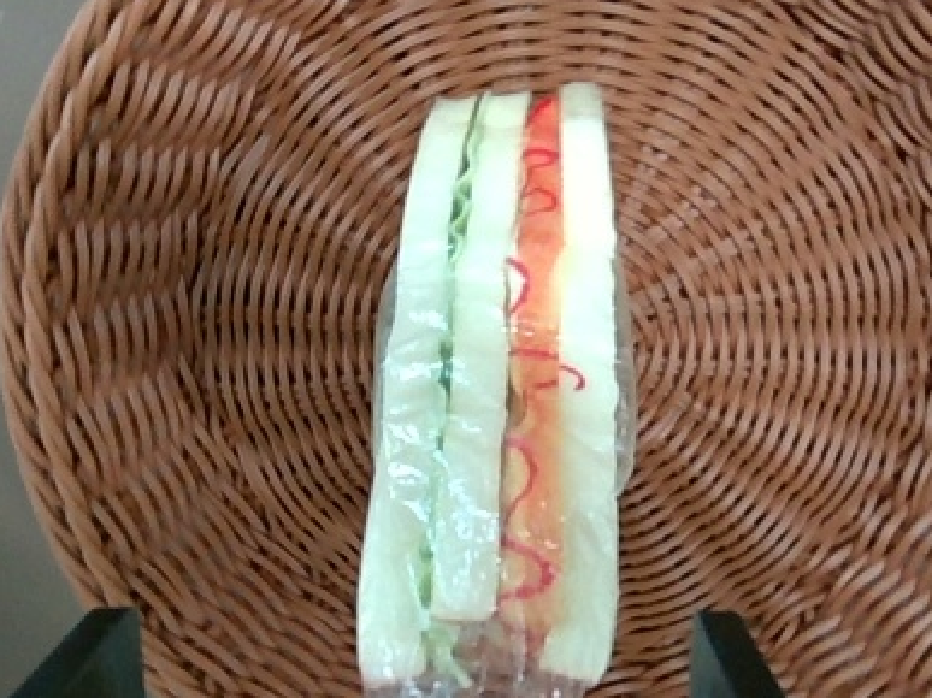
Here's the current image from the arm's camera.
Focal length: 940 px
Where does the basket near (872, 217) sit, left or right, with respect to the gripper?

Confirmed: right.

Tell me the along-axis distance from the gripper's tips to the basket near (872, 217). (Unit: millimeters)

Approximately 111mm.

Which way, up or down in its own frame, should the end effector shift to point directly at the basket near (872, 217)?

Shift up.

